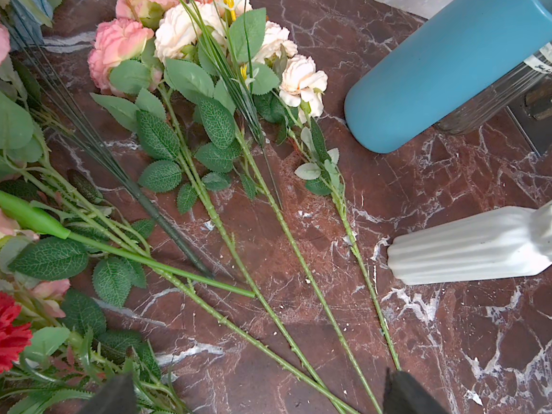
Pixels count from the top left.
[request] does the gripper need to shift left to line up with the blue vase at pixel <516, 10>
(Y/N)
[reply] N
[request] From the end effector's own viewpoint, up or down to point at the blue vase at pixel <516, 10>?
[reply] Up
[request] teleop check: sideways distance from claw to the white ribbed vase at pixel <509, 241>, in m?
[reply] 0.21 metres right
